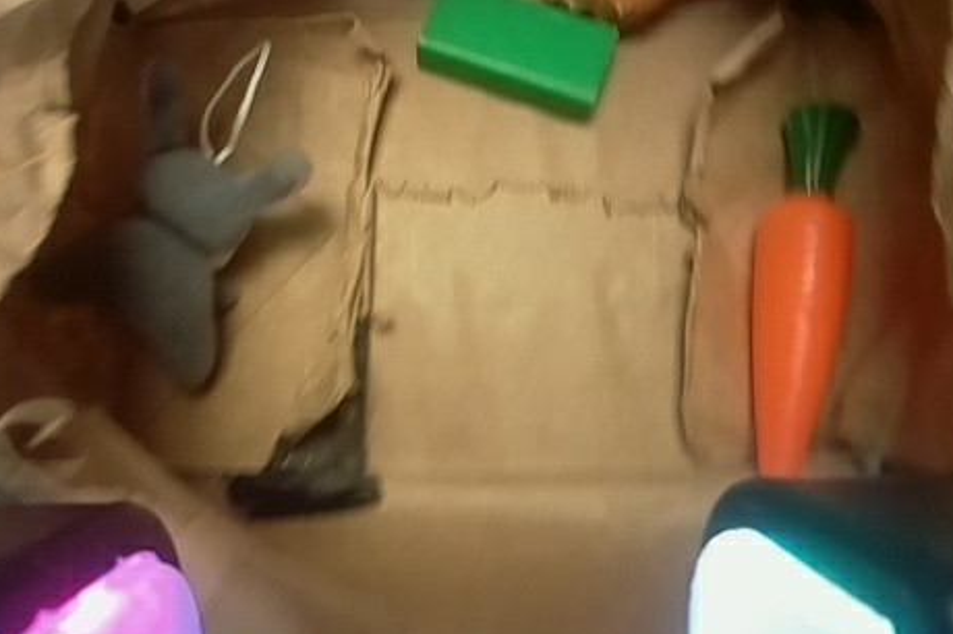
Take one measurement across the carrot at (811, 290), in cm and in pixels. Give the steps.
Real span ≈ 2.8 cm
Endpoints: (750, 286), (847, 293)
Span in the image = sqrt((847 - 750)^2 + (293 - 286)^2) = 97 px
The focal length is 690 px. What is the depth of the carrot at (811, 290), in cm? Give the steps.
Distance = focal length * real span / span in the image = 690 * 2.8 / 97 = 19.9 cm
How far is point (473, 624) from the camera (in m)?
0.215
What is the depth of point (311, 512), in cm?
22.0
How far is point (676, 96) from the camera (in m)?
0.232
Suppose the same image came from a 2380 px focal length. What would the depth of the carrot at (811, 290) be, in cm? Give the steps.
Distance = focal length * real span / span in the image = 2380 * 2.8 / 97 = 68.7 cm
